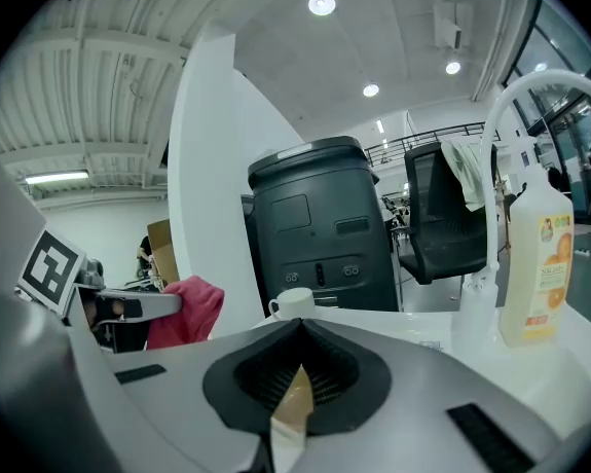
The point at [242, 108] vs the point at [434, 254], which is nearer the lens?

the point at [434, 254]

I want to know how far the point at [312, 122] is from the camera. Answer in millimeters.

around 4702 mm

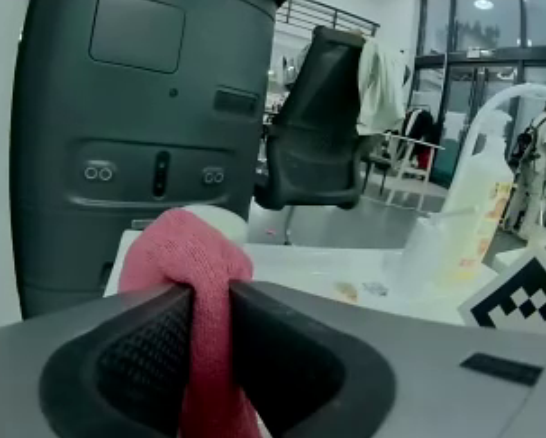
The point at [418, 190] vs the point at [89, 83], which is nearer the lens?

the point at [89, 83]

I want to know how far the point at [303, 31] is from the camera. Answer in millimeters.

around 4878 mm

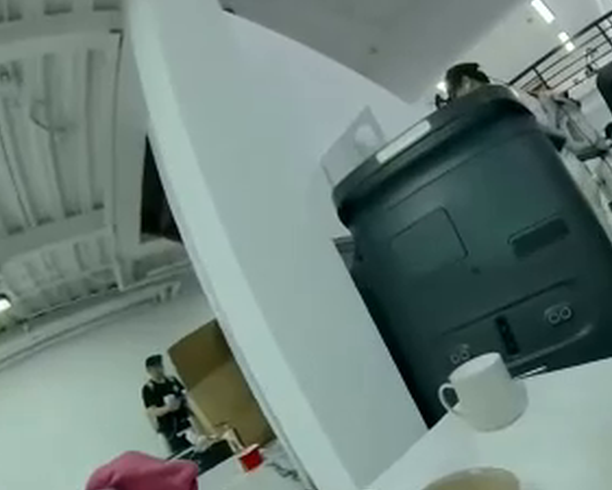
The point at [523, 249] vs the point at [186, 377], which is nearer the lens?

the point at [523, 249]

I want to know how far the point at [157, 262] is from the camera. Answer in millimeters.

around 4002 mm

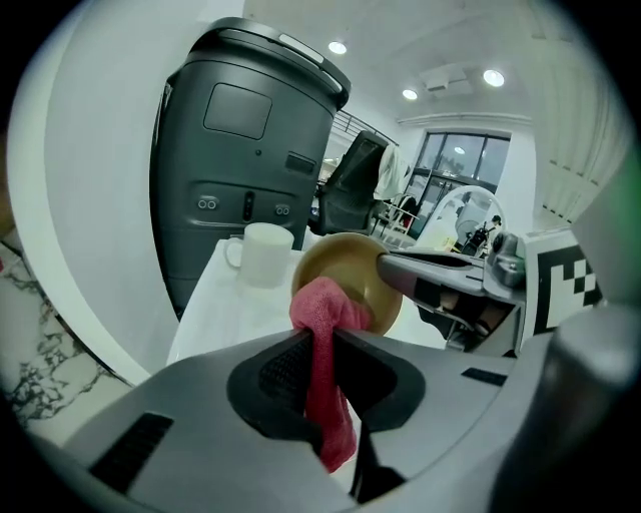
The point at [198, 307] vs the point at [242, 313], which is nearer the lens?

the point at [198, 307]

I want to know how far the point at [237, 221] is from the camera. Answer in millimeters.

around 430 mm

